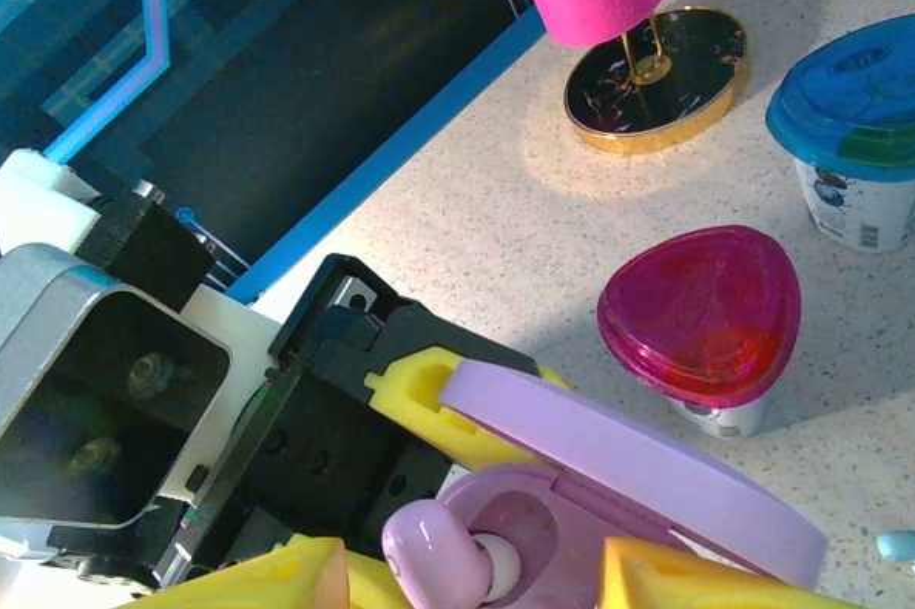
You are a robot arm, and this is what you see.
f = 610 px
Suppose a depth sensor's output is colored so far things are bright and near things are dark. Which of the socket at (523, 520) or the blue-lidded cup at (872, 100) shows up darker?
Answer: the socket
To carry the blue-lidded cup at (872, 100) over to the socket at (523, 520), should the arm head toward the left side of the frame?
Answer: yes
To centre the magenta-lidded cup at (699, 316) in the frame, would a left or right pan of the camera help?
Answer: right
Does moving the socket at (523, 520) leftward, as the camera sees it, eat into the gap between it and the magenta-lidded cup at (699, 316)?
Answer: no
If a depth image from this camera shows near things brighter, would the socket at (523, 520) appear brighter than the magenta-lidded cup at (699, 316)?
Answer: yes
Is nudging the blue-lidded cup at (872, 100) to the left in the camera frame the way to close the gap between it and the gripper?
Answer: yes
